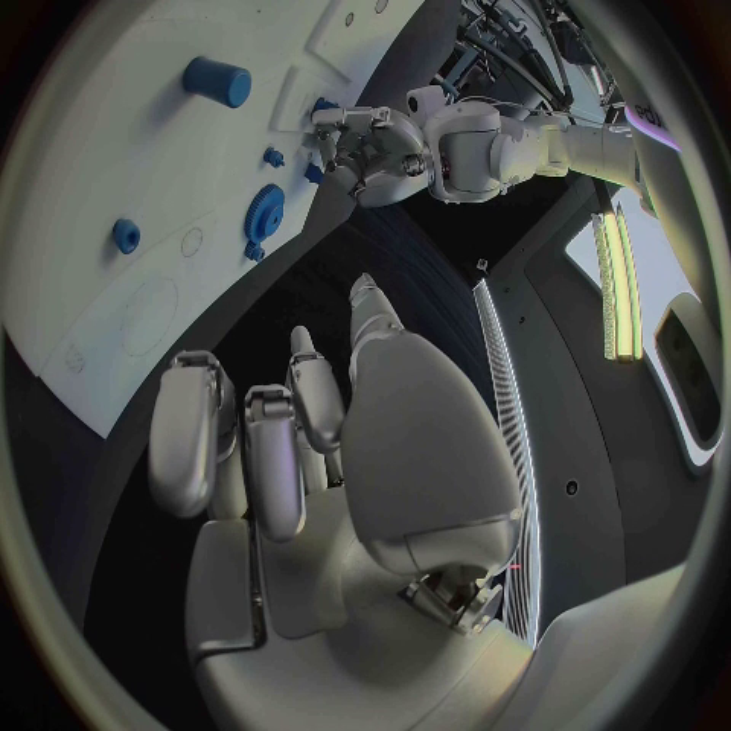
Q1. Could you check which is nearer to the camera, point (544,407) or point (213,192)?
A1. point (213,192)

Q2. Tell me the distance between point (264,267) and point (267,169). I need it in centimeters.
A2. 18.0

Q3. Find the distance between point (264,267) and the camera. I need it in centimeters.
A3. 32.8

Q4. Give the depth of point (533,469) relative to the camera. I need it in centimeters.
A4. 102.1

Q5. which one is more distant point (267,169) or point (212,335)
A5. point (212,335)

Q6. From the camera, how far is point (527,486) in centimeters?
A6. 96.0

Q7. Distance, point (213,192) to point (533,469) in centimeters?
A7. 171.2

